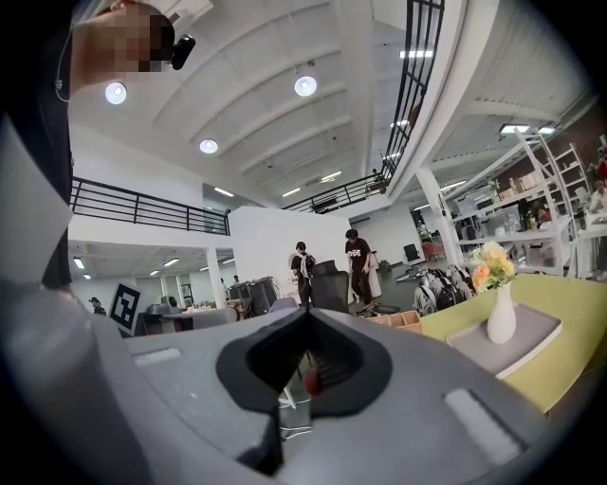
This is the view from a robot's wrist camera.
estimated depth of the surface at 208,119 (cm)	319
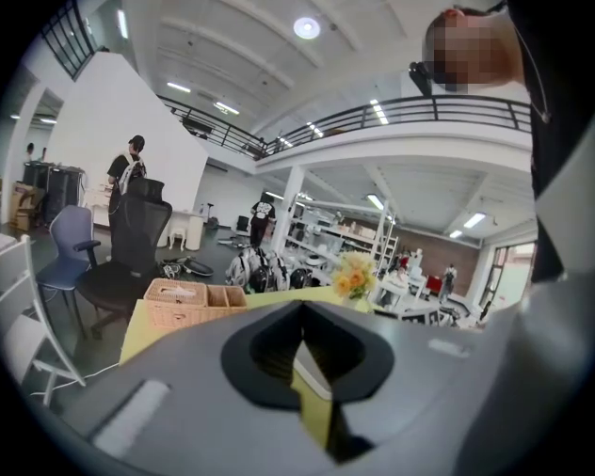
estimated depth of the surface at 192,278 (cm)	166
